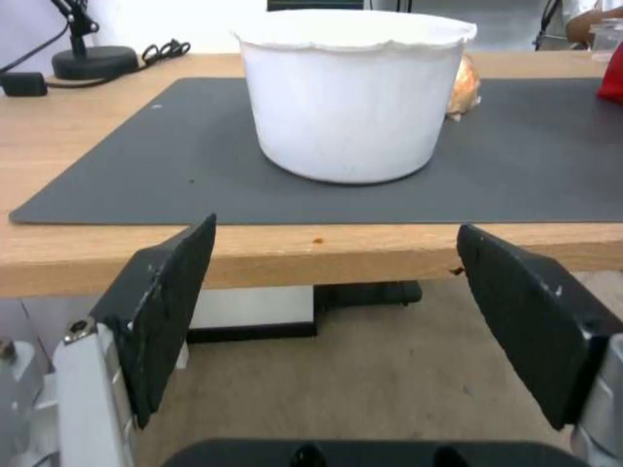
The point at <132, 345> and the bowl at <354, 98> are 20.2 centimetres apart.
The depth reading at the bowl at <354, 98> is 23.6 centimetres.
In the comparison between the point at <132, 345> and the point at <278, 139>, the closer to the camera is the point at <132, 345>.
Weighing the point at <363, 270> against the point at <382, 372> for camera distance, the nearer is the point at <363, 270>.
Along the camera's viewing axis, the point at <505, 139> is 36.0 centimetres out.
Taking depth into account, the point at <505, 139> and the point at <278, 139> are 26.5 centimetres apart.
